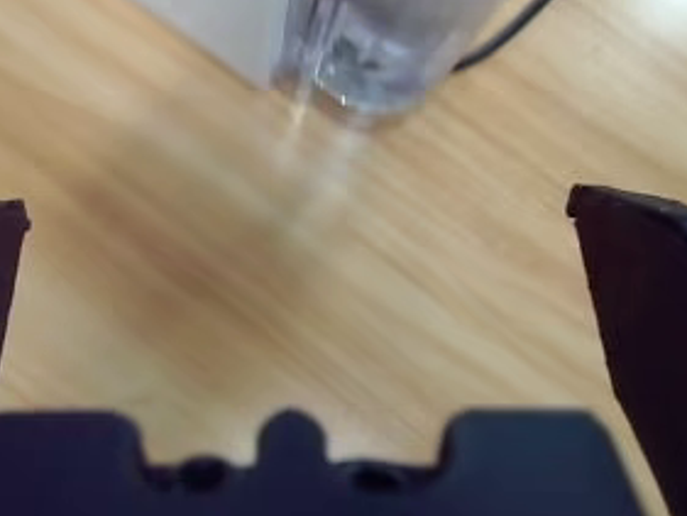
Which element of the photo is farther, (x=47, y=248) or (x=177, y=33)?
(x=177, y=33)

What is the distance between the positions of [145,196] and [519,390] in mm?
197

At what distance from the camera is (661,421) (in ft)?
0.342

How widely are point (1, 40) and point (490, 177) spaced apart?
0.247 metres

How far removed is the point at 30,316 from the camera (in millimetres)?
316

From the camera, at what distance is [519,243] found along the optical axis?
0.360m

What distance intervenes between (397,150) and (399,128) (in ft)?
0.037

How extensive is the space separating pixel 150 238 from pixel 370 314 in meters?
0.108

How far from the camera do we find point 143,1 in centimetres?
34.4

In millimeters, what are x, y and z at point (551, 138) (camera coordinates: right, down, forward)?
(104, -60, 373)

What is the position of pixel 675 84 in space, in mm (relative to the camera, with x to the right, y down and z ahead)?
(172, -91, 390)

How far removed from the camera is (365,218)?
0.350 m

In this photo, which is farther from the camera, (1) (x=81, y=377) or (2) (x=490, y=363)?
(2) (x=490, y=363)

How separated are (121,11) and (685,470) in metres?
0.330

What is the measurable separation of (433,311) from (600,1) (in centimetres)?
19.1

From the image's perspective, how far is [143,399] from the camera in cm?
31.7

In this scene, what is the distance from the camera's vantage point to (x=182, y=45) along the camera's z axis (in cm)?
35.0

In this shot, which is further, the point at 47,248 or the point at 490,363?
the point at 490,363

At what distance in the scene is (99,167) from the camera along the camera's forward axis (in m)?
0.333

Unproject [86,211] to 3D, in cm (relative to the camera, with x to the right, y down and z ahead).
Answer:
(-11.9, -2.1, 32.8)

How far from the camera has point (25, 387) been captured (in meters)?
0.310
